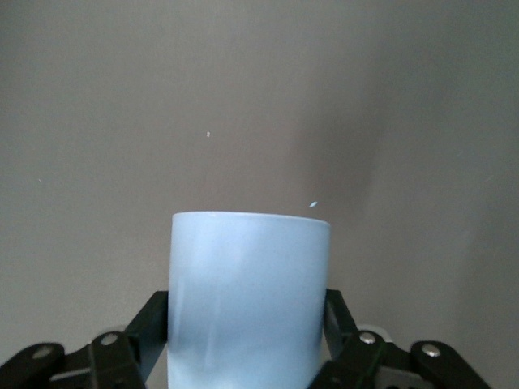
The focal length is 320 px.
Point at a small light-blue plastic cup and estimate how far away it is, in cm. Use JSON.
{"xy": [247, 271], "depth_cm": 12.0}
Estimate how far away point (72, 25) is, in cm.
36.2
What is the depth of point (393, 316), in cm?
39.5
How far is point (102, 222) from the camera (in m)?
0.38
